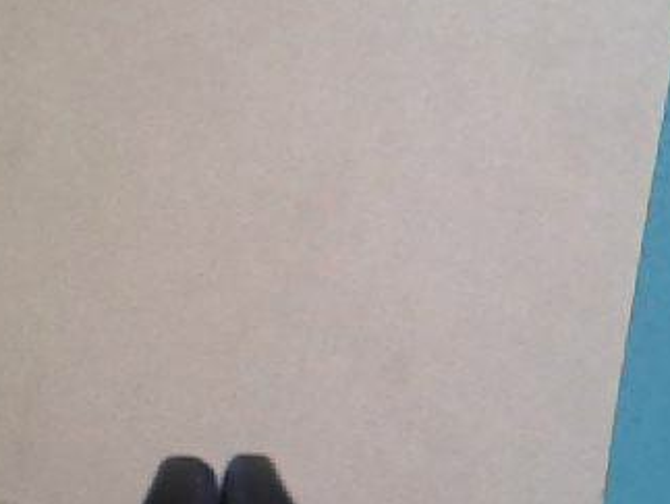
**At what distance from the camera does the surface at (65, 393) appear? Reply in plain English.**
Somewhere near 320 mm.

**Is the surface at (239, 25) farther from the camera than the surface at (135, 278), or is it the other way around? Reply in plain English.**
The more distant is the surface at (239, 25).

**Distance of the surface at (478, 320) from the lens? Reply in plain English.**
Roughly 362 mm.

**how far away is the surface at (245, 142) from the camera in this shot
Reply in plain English.**
About 375 mm.

**Estimate the distance that separates the surface at (166, 81) and the surface at (245, 142). Reply in plain English.**
The distance is about 38 mm.

